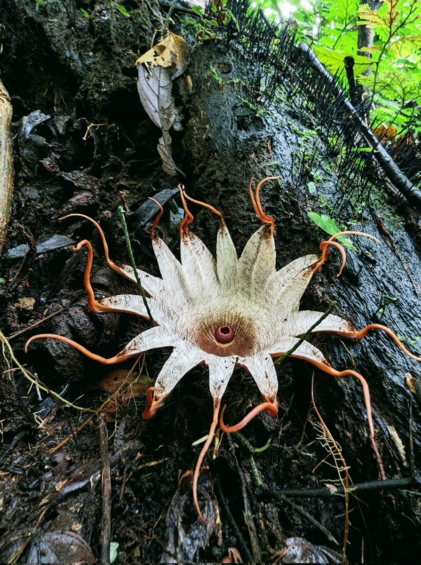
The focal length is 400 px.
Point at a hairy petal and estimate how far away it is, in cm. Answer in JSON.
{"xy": [257, 260], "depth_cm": 32.2}
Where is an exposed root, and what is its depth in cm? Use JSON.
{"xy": [338, 465], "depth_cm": 27.1}
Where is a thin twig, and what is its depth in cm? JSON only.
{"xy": [132, 262], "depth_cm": 26.0}
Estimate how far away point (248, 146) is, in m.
0.40
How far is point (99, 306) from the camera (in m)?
0.28
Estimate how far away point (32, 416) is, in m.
0.29
